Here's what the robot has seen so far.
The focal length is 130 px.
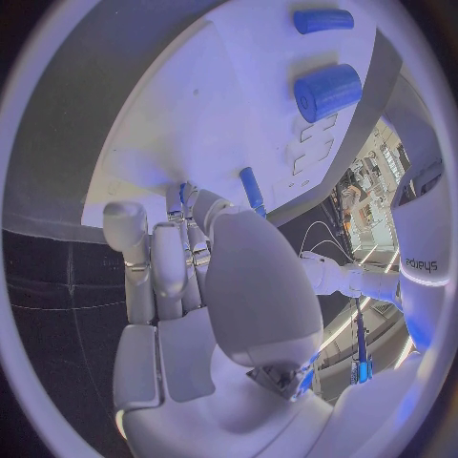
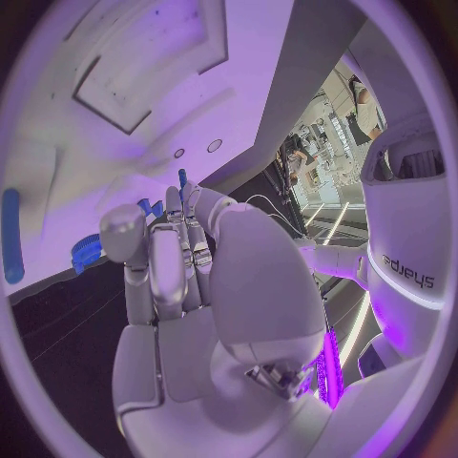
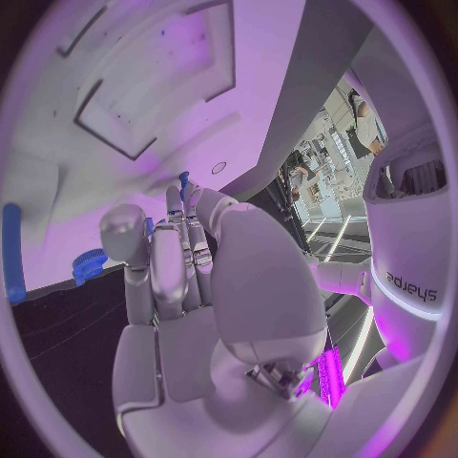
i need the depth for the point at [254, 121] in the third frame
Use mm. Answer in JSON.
{"value_mm": 120}

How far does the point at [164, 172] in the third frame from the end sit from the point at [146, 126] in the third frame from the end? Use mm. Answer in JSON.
{"value_mm": 47}

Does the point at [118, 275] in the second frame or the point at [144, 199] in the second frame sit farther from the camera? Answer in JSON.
{"value": "point at [118, 275] in the second frame"}

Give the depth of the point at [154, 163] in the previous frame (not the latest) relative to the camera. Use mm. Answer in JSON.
{"value_mm": 112}

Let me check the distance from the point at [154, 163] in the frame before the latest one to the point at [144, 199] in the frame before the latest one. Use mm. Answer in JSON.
{"value_mm": 58}

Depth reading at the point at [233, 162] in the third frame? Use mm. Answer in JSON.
{"value_mm": 183}

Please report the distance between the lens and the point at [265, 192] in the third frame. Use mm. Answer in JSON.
{"value_mm": 701}

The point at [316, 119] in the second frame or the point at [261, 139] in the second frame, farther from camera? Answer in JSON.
{"value": "point at [316, 119] in the second frame"}

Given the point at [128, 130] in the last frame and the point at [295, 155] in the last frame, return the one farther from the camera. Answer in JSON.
{"value": "point at [295, 155] in the last frame"}

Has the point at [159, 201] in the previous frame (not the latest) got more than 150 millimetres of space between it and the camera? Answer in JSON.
{"value": true}

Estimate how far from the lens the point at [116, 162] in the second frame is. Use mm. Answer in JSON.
{"value_mm": 77}

